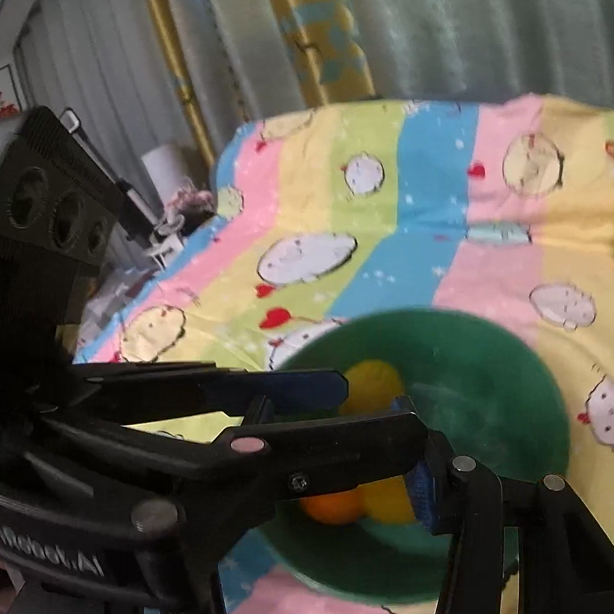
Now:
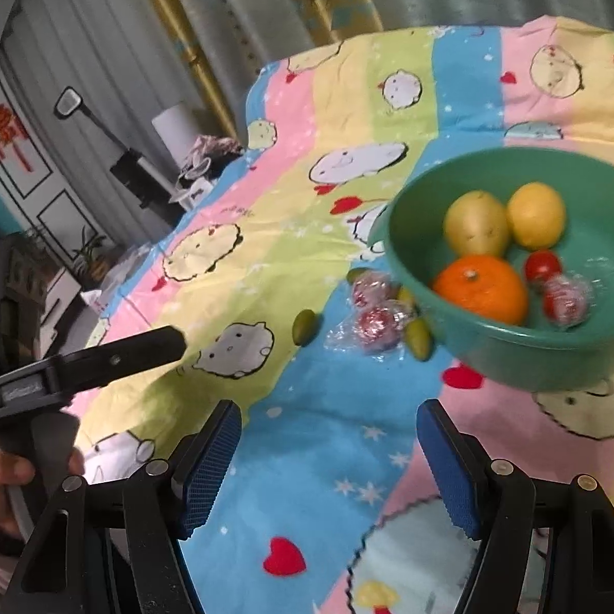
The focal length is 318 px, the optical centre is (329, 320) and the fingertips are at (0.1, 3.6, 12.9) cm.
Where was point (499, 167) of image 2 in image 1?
[412, 328]
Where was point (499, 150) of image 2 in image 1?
[419, 309]
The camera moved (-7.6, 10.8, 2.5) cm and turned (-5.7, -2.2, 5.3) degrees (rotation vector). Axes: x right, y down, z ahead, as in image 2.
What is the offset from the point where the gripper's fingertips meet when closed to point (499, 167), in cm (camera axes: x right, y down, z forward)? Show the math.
Same point in image 1: (412, 328)
Lens distortion: too large to triangulate
Depth by eye ≈ 21.9 cm
Right of the camera ≈ 14.5 cm
Down from the camera ≈ -13.0 cm
Offset = (right, down, depth) − fingertips = (14.5, -13.0, 21.9) − (0.1, 3.6, 12.9) = (14.4, -16.6, 9.0) cm
Between the fingers? no
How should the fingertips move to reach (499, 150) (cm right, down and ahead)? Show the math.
Same point in image 1: (419, 309)
Lens distortion: too large to triangulate
Depth by eye ≈ 21.1 cm
Right of the camera ≈ 14.3 cm
Down from the camera ≈ -14.3 cm
Offset = (right, down, depth) − fingertips = (14.3, -14.3, 21.1) − (0.1, 3.6, 12.9) = (14.2, -17.9, 8.2) cm
Between the fingers? no
